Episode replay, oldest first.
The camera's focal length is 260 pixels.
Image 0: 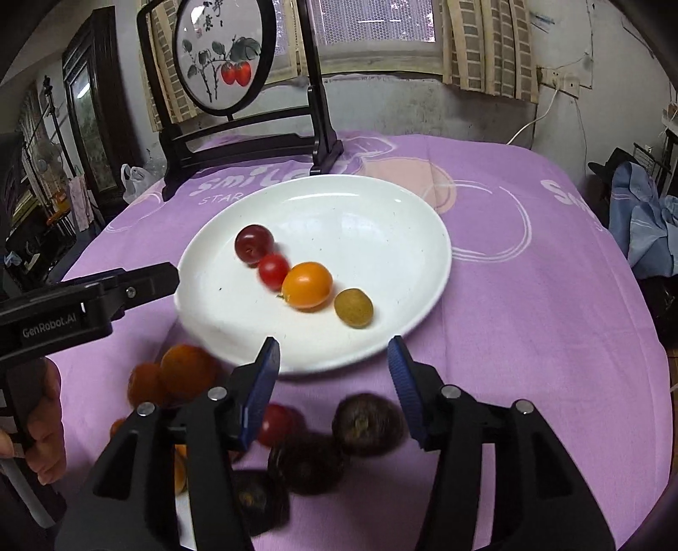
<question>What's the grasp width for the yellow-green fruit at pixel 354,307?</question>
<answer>31 mm</answer>
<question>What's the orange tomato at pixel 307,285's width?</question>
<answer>38 mm</answer>
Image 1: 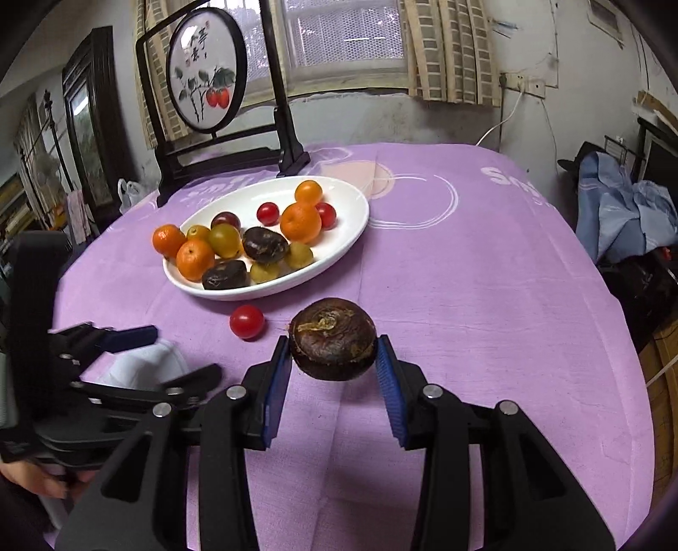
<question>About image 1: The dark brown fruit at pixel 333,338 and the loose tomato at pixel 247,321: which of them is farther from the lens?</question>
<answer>the loose tomato</answer>
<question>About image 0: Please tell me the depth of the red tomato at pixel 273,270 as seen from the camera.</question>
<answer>210 mm</answer>
